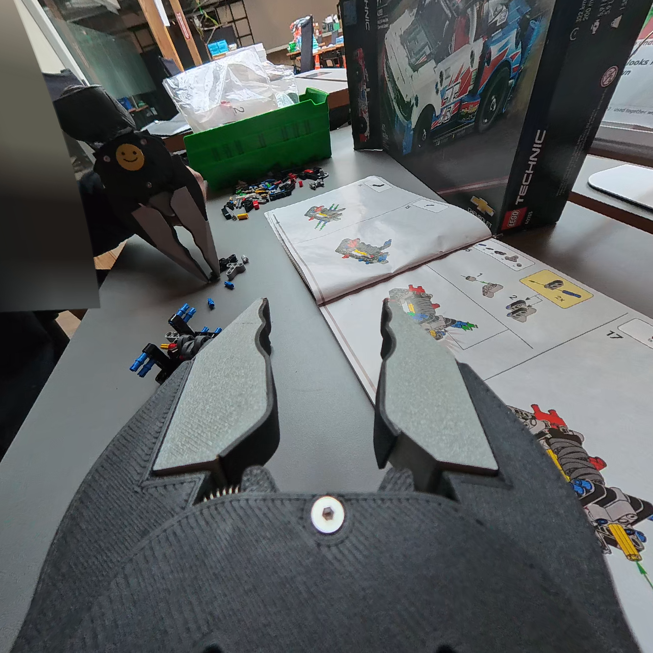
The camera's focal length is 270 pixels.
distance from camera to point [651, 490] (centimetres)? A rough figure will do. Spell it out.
Thirteen centimetres.
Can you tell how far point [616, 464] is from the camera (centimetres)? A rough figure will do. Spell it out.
Fourteen centimetres.
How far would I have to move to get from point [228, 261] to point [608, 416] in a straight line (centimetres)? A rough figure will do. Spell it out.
Thirty-seven centimetres.
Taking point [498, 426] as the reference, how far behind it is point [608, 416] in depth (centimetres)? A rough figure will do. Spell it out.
Eight centimetres.
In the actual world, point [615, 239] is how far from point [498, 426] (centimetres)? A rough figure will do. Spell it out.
Thirty centimetres.
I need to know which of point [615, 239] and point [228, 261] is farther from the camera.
Point [228, 261].
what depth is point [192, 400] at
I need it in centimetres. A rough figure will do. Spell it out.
Eight centimetres.
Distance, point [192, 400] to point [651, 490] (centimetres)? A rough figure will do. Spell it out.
Twenty centimetres.
